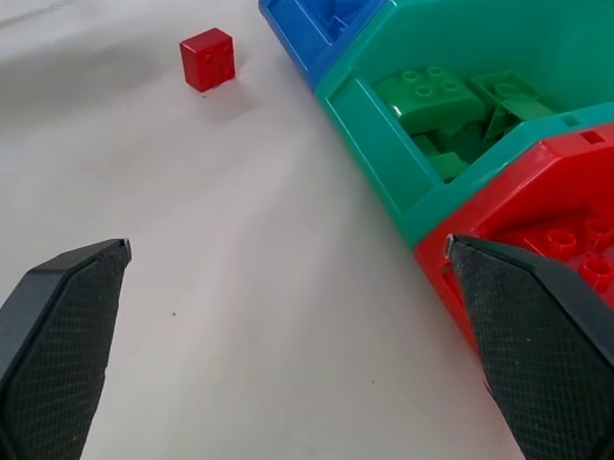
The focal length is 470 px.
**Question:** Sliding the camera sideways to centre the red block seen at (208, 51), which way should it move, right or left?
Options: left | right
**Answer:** left

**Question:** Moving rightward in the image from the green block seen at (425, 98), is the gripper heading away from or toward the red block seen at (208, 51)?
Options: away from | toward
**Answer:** away from

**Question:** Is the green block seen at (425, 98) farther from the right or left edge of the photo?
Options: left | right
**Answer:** left

